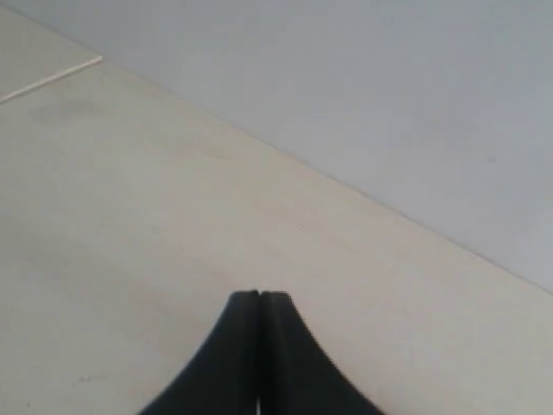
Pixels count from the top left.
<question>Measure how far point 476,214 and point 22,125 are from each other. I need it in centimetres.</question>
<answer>55.3 cm</answer>
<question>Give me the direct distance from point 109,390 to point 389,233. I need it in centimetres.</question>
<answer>41.1 cm</answer>
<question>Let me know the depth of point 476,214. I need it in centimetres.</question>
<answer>68.2 cm</answer>
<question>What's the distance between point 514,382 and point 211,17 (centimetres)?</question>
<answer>53.6 cm</answer>
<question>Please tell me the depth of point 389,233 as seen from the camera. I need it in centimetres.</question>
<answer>65.7 cm</answer>
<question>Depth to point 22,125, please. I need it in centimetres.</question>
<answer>52.3 cm</answer>
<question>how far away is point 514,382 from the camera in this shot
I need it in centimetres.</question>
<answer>53.1 cm</answer>
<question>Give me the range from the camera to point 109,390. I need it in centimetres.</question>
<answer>34.8 cm</answer>
